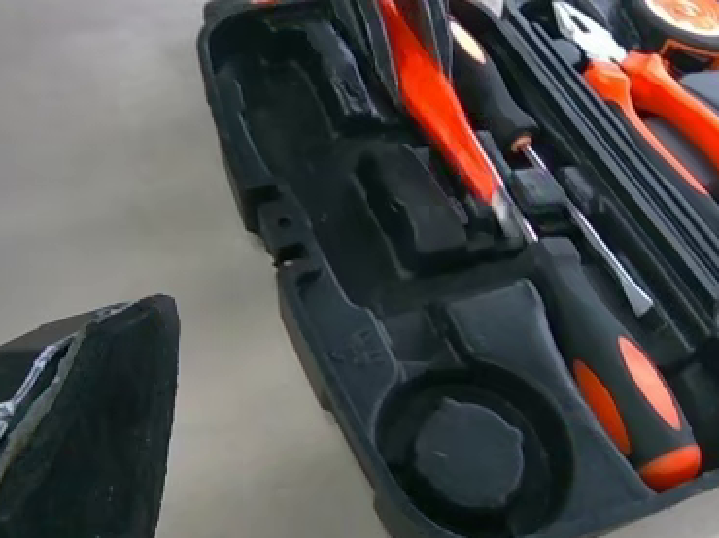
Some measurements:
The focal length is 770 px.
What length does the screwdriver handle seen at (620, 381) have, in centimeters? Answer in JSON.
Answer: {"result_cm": 8.9}
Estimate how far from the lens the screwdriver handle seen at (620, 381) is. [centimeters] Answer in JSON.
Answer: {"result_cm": 24.0}
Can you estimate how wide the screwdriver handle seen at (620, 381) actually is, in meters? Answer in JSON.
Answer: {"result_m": 0.023}
